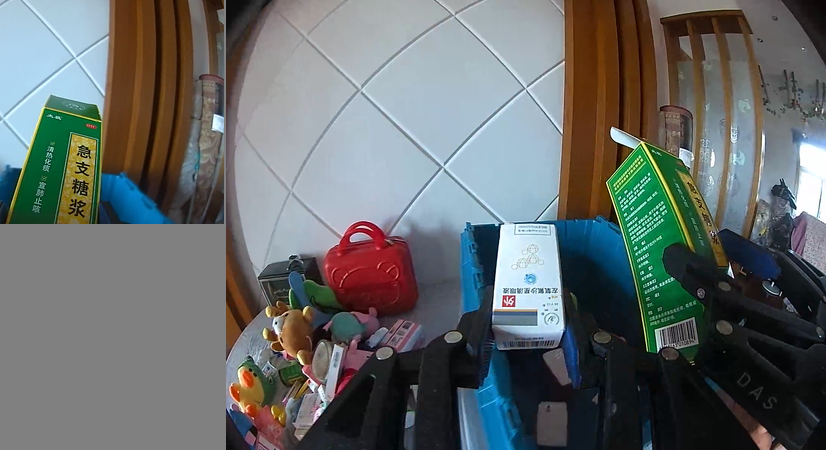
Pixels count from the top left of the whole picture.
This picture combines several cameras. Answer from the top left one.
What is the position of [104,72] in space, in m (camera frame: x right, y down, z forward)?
(-0.030, -0.186, 0.926)

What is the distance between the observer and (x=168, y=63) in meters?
0.92

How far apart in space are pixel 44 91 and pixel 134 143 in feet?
1.46

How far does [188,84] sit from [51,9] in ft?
2.48

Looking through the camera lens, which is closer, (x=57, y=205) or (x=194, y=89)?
(x=57, y=205)

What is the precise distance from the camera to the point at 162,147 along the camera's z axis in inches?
36.61

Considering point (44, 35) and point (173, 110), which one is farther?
point (173, 110)

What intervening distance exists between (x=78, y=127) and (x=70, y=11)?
85.3 cm

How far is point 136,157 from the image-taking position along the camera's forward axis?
862 millimetres

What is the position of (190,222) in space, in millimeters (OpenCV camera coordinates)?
(570, 657, 1074)

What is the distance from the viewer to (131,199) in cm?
53.3

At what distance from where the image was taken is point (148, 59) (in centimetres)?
85.9

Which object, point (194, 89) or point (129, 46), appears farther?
point (194, 89)

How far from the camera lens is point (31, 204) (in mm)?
94

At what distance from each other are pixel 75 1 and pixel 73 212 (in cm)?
96.5

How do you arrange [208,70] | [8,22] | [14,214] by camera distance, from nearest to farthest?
[14,214]
[8,22]
[208,70]

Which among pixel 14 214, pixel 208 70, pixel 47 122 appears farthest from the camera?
pixel 208 70

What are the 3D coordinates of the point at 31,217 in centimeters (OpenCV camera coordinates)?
(-4.2, 5.7, 8.8)

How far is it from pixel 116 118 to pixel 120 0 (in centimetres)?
55.9

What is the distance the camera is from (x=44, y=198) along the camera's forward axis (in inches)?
3.96

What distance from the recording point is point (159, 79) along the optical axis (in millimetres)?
920

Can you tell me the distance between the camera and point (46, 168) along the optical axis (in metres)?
0.12

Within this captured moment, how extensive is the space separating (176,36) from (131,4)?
267 millimetres
